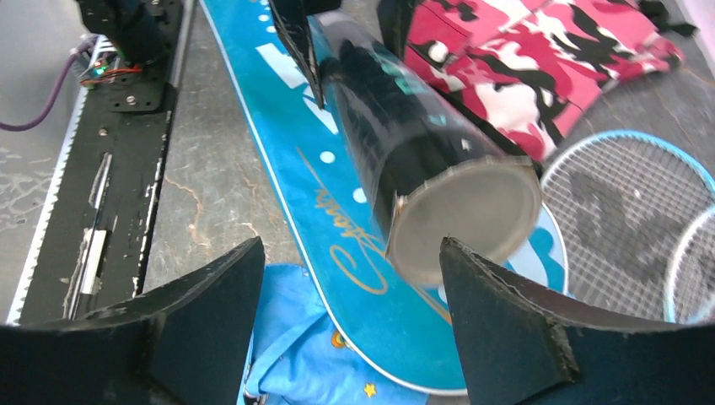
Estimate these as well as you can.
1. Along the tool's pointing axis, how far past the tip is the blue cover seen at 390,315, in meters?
0.056 m
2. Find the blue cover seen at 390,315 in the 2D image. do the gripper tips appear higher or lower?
higher
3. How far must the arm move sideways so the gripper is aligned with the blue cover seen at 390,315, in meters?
0.035 m right
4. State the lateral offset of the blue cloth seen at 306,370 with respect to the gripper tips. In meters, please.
0.042 m left
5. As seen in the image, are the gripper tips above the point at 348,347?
yes
